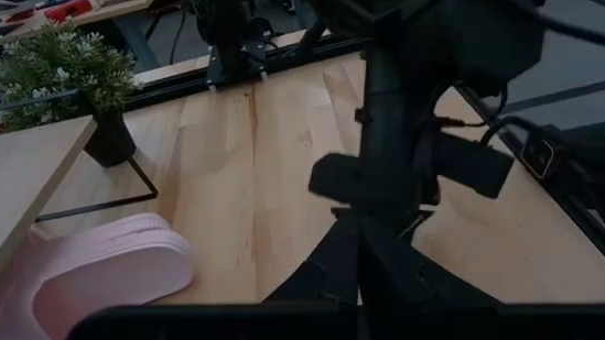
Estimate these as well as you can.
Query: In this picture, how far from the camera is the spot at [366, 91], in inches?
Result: Roughly 10.3 in.
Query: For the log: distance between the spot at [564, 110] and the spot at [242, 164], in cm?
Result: Roughly 195.7 cm.
